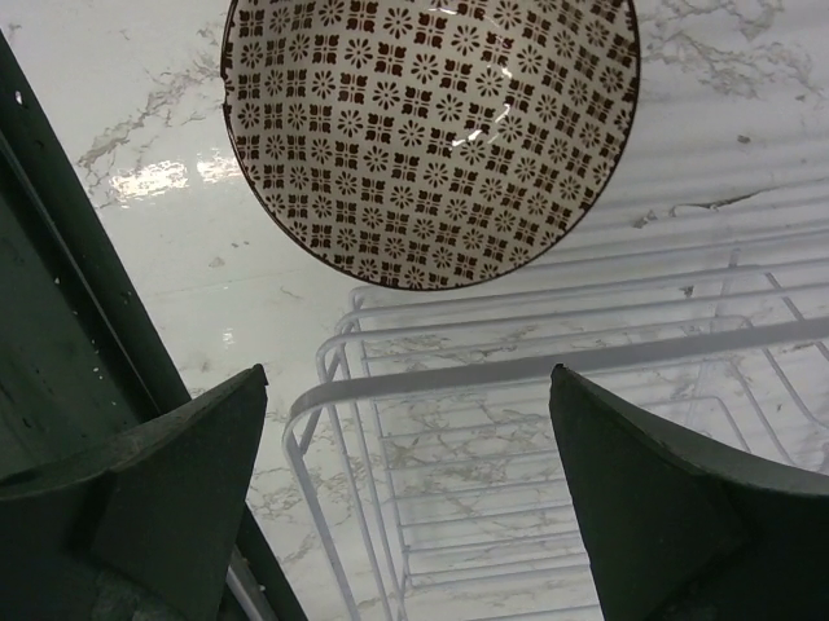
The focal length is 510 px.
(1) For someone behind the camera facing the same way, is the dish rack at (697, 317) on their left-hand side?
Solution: No
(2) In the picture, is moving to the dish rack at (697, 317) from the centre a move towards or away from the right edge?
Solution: Towards
